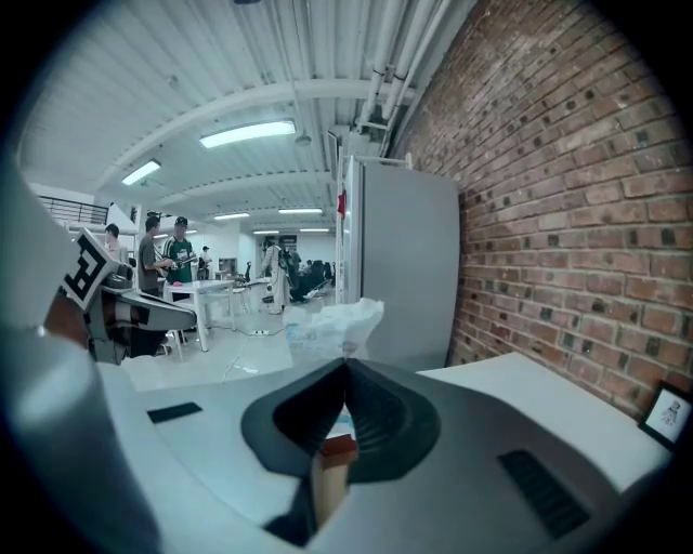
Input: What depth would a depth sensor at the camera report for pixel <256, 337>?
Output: approximately 2.05 m
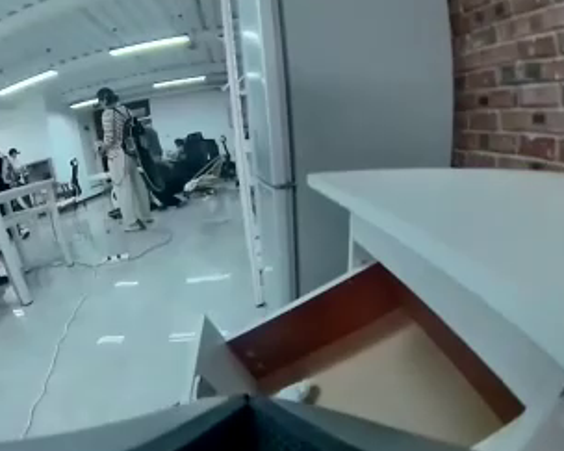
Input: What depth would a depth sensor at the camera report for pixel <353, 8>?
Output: approximately 0.60 m
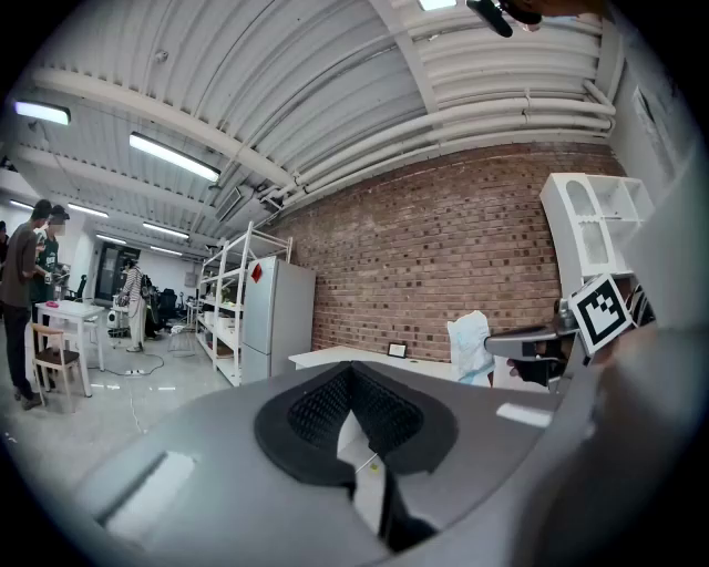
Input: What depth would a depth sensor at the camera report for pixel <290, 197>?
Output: approximately 2.04 m
